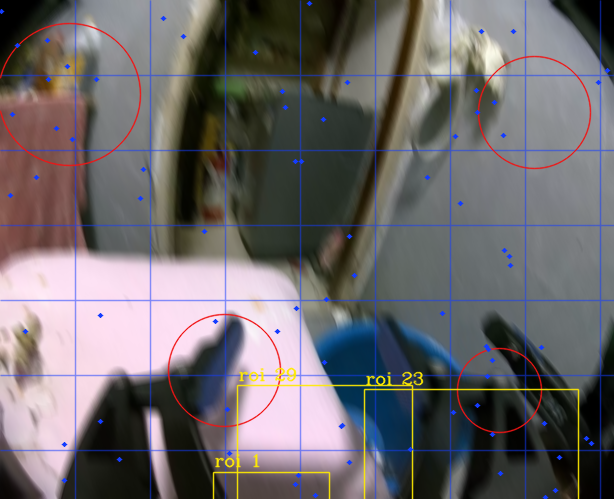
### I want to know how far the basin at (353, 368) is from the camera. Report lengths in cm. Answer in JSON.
{"result_cm": 39.8}

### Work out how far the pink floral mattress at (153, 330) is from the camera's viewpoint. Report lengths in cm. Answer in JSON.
{"result_cm": 16.2}

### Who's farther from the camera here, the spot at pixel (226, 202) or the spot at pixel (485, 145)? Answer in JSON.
{"result": "spot at pixel (226, 202)"}

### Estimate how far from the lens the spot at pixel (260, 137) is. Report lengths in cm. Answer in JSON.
{"result_cm": 101.9}

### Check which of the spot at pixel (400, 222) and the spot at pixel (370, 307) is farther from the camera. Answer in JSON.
{"result": "spot at pixel (370, 307)"}

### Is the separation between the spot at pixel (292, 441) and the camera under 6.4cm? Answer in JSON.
{"result": false}

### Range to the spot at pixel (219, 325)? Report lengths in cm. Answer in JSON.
{"result_cm": 18.7}

